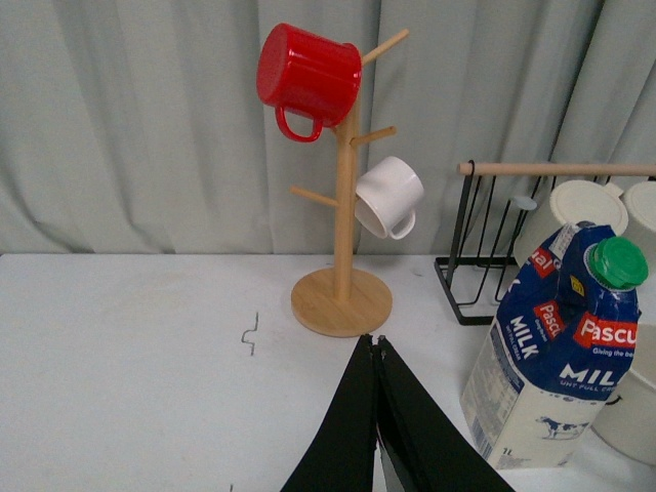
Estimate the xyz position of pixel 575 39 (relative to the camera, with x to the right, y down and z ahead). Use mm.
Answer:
(266, -229, 436)

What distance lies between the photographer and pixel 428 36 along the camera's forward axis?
1.367ft

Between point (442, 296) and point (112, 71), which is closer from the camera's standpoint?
point (112, 71)

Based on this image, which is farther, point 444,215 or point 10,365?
point 444,215

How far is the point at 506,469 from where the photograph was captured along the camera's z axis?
339 mm

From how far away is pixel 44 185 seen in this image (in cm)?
52.5

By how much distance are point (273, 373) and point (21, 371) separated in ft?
0.863

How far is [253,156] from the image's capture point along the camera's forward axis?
0.500 metres

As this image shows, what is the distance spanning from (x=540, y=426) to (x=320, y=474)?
29.3 cm

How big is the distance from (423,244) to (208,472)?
0.407 meters

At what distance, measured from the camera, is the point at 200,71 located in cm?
43.5

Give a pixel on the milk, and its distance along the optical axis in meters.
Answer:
(559, 349), 0.256 meters

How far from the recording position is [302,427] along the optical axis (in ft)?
1.217

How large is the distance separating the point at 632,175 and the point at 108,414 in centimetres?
61.1

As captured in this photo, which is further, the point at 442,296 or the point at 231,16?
the point at 442,296

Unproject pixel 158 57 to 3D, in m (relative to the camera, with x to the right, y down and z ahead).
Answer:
(-0.176, -0.202, 0.422)

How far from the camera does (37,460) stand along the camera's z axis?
340 mm

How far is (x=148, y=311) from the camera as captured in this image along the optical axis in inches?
19.91
